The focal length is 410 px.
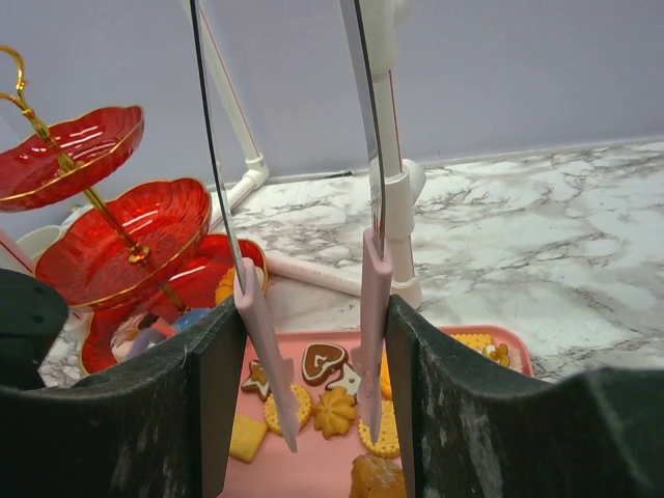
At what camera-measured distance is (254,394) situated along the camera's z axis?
1.347 feet

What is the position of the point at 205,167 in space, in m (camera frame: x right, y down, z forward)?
(-0.248, -0.162, 0.778)

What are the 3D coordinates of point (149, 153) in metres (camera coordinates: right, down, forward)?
(-0.356, -0.190, 0.777)

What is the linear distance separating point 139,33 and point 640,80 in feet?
2.40

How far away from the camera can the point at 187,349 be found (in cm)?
9.5

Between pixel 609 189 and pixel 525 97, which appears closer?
pixel 609 189

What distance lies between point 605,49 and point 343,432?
22.82 inches

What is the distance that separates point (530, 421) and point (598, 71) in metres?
0.66

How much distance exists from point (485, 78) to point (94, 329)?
62.3 centimetres

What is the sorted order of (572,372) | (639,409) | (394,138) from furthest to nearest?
(572,372) → (394,138) → (639,409)

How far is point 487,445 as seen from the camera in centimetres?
6.2

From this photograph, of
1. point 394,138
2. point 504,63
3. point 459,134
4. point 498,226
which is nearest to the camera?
point 394,138

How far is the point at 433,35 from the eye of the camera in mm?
558

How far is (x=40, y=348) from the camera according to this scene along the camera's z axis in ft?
0.67

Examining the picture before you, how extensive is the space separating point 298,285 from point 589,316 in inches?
12.73

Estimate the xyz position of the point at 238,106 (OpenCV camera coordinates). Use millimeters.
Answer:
(-157, -235, 654)

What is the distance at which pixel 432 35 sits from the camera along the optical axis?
0.56 meters

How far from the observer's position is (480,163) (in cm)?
63.1

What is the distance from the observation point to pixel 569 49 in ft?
1.77

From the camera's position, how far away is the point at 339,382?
39.1 centimetres

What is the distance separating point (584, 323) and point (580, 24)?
0.39 m

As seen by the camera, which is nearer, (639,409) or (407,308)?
(639,409)

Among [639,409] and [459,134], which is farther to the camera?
[459,134]
